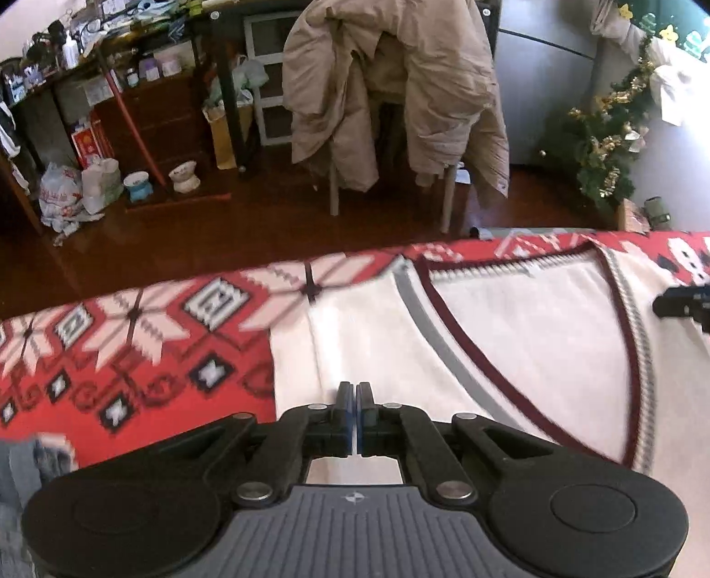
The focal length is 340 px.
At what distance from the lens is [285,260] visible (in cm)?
99.9

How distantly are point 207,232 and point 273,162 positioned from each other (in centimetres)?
48.6

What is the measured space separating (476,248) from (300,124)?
731 millimetres

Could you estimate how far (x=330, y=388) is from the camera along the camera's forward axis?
0.165 meters

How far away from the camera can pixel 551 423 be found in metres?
0.153

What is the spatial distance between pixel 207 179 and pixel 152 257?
1.515ft

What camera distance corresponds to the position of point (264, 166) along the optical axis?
1.381m

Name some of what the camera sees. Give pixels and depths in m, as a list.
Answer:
- white V-neck sweater (516, 341): 0.190 m
- red patterned blanket (128, 341): 0.193 m
- beige coat (392, 85): 0.706 m

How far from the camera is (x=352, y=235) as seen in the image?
105.6cm

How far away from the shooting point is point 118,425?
6.03 inches

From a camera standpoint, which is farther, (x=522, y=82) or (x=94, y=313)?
(x=522, y=82)

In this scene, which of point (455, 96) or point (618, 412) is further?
point (455, 96)

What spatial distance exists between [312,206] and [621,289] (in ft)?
3.462

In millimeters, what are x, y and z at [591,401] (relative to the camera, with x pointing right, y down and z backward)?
(143, 64, -159)

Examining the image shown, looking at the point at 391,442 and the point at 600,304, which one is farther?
the point at 600,304

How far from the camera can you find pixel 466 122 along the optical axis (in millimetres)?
704

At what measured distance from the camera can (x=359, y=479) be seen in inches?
5.34

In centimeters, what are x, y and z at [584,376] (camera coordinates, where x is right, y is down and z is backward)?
(14.2, 5.2, -17.1)
